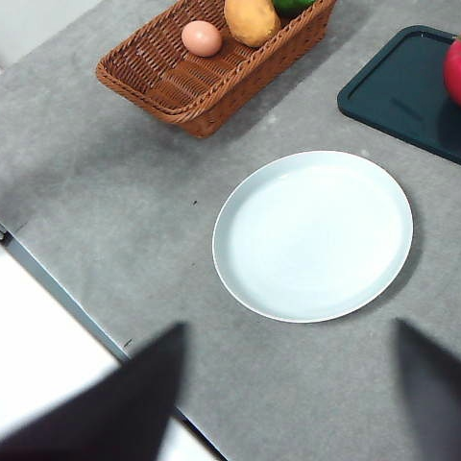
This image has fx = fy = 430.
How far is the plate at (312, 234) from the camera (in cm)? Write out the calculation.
Real size ≈ 18.3 cm
Edge pixels: (213, 236), (411, 236)
Size in pixels = 411 − 213 = 198 px
Distance from the camera = focal length × real size / size in pixels = 430 × 18.3 / 198 = 39.7 cm
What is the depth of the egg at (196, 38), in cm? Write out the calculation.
Real size ≈ 5.1 cm
Edge pixels: (181, 38), (221, 38)
Size in pixels = 221 − 181 = 40 px
Distance from the camera = focal length × real size / size in pixels = 430 × 5.1 / 40 = 54.8 cm
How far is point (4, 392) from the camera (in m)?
0.394
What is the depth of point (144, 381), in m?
0.089
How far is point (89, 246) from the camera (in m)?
0.466
